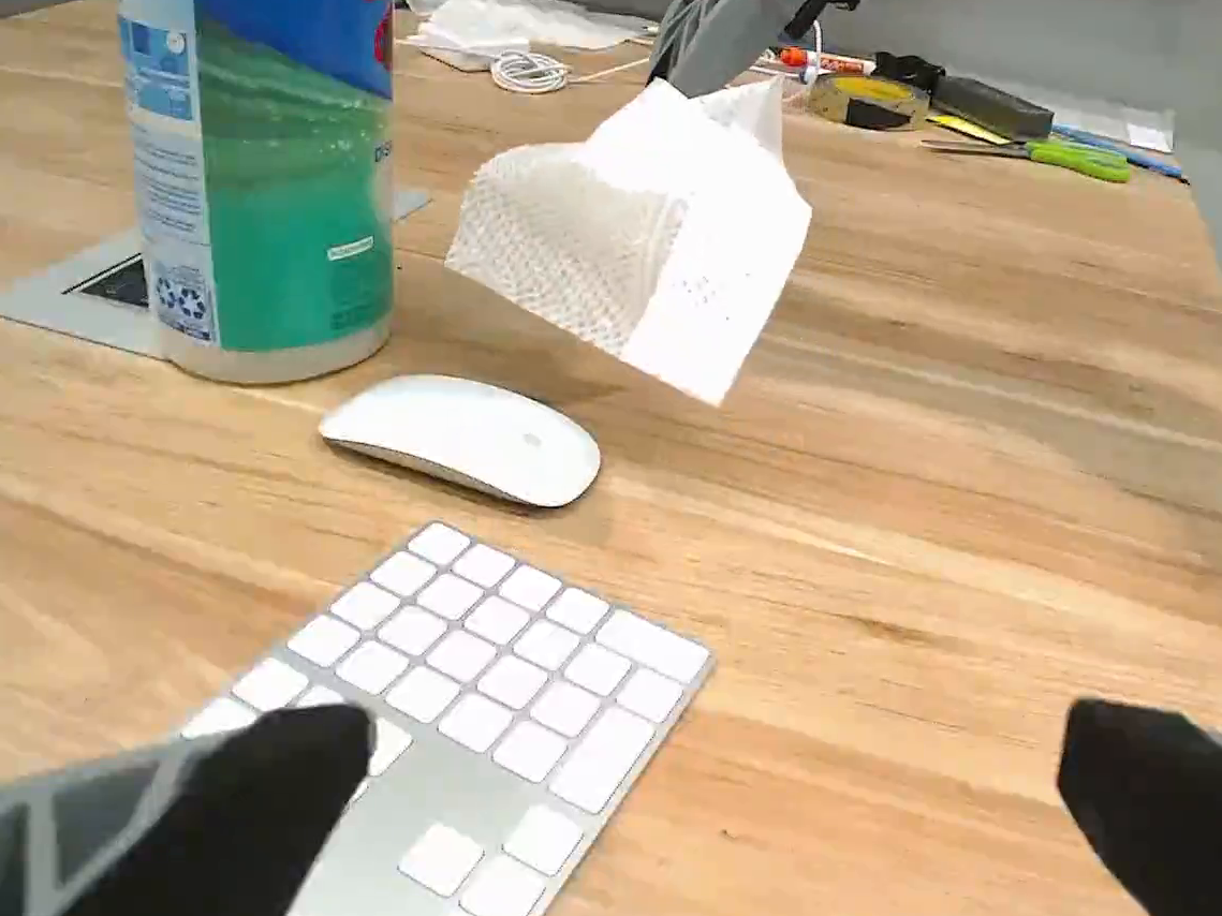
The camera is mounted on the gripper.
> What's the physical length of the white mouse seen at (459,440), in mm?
107 millimeters
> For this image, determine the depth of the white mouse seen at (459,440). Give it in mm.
399 millimeters
